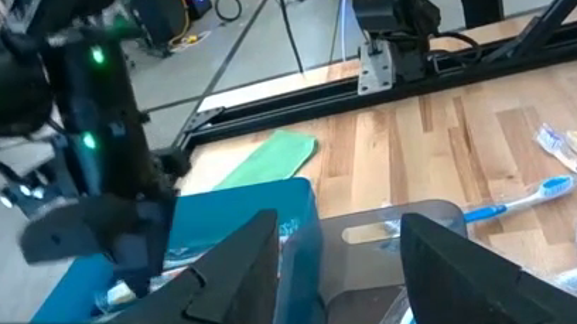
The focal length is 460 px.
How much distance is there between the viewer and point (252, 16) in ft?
14.63

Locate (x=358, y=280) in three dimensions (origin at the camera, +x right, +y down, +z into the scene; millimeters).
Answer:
(63, 106, 413)

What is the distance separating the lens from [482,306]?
6.8cm

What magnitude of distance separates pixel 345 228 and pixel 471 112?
28.3 cm

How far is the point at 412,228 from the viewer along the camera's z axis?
97 mm

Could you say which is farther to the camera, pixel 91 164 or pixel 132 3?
pixel 132 3

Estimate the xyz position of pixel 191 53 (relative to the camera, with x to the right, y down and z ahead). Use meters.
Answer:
(-0.878, -0.991, 4.155)

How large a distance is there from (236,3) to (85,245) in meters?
4.90

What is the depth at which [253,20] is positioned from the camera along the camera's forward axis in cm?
433.6

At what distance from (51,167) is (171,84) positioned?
11.541 ft

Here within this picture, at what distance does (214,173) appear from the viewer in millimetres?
659

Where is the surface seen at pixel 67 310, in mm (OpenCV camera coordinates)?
(-217, 145, 454)

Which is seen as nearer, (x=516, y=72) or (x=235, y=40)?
(x=516, y=72)

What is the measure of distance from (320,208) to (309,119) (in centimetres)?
21.1

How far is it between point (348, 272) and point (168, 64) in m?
4.03

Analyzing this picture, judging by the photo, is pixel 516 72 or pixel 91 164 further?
pixel 516 72

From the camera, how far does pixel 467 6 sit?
869 mm

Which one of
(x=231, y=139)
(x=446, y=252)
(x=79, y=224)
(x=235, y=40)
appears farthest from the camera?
(x=235, y=40)

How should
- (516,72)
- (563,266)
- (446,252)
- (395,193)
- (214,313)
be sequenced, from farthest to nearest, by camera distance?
(516,72) > (395,193) > (563,266) > (446,252) > (214,313)

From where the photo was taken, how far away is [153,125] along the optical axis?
3173 mm

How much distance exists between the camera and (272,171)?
608 mm

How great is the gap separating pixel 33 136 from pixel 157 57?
4.35 meters

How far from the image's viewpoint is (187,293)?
0.07 meters
